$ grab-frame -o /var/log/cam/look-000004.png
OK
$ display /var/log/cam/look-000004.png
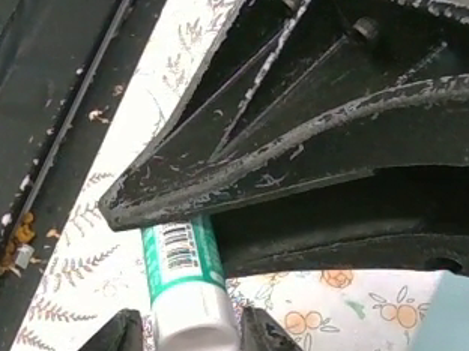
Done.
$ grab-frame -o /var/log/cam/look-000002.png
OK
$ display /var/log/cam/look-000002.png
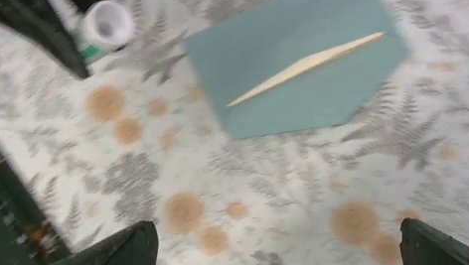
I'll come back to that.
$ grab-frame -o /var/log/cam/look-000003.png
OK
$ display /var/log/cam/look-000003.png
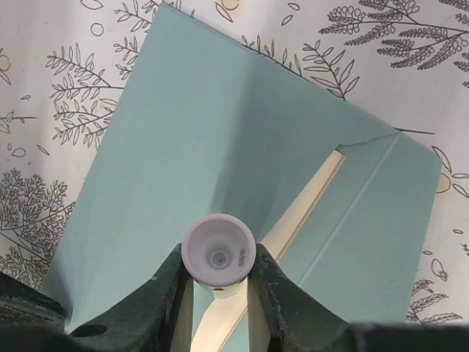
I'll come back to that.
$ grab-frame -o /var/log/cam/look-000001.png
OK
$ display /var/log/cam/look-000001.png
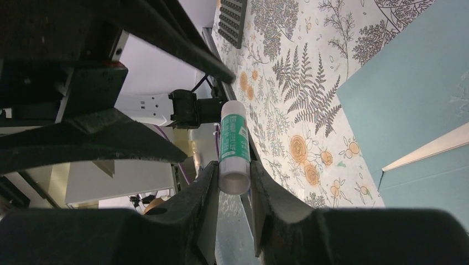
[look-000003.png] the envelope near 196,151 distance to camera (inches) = 7.1
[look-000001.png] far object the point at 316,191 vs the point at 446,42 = point at 316,191
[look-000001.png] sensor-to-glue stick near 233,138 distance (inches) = 6.0
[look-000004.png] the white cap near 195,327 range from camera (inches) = 5.5
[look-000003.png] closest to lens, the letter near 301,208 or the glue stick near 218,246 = glue stick
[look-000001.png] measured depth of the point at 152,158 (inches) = 6.9
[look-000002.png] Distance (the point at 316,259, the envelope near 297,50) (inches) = 8.8
